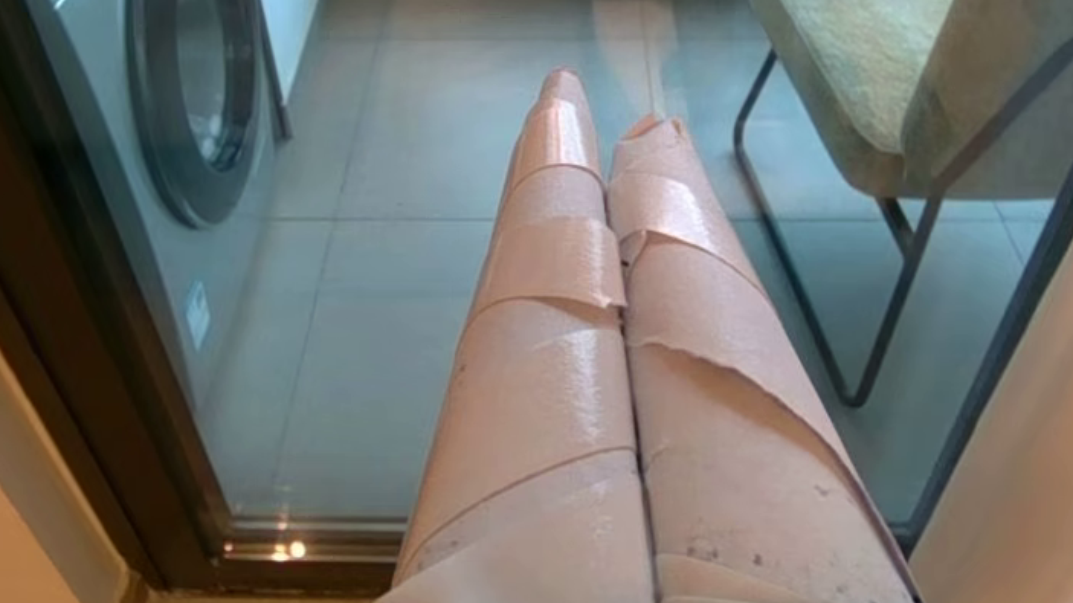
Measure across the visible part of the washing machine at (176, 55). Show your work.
True span: about 17.3 cm
Edges: (68, 98), (261, 23)
Span in the image = sqrt((261 - 68)^2 + (98 - 23)^2) = 207 px
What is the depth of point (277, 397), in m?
1.154
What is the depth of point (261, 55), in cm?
82.3
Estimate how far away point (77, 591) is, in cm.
111.5
